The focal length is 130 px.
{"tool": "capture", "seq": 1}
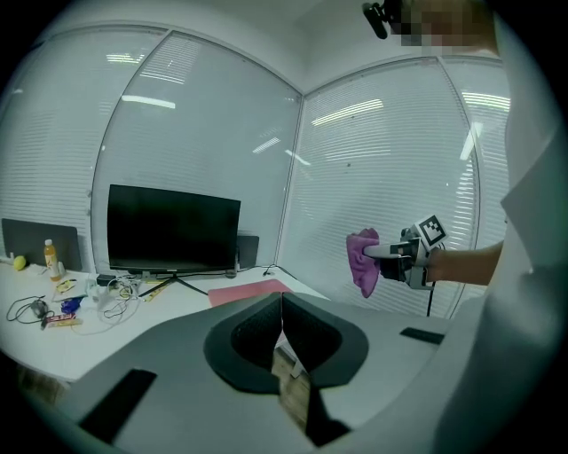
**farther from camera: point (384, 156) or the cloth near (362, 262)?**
point (384, 156)

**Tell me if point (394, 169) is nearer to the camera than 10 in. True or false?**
false

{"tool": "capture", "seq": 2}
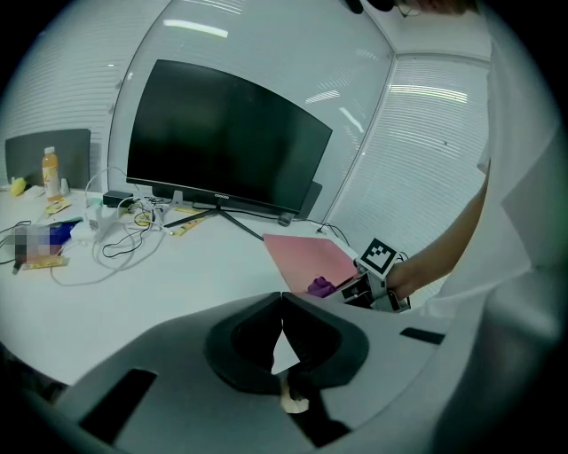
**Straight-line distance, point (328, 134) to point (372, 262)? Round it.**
18 in

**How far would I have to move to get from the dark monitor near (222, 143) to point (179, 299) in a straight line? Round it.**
16 in

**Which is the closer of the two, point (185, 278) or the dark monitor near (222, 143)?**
point (185, 278)

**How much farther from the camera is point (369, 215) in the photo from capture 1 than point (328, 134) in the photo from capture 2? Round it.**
8 in

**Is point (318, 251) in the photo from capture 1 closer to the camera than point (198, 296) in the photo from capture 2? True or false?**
false

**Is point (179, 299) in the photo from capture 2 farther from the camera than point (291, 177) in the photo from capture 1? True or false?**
false

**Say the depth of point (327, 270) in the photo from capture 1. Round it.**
32 in

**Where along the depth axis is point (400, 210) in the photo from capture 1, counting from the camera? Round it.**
20 in

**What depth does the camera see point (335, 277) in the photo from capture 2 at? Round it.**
17 in

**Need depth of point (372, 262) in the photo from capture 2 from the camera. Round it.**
9 in

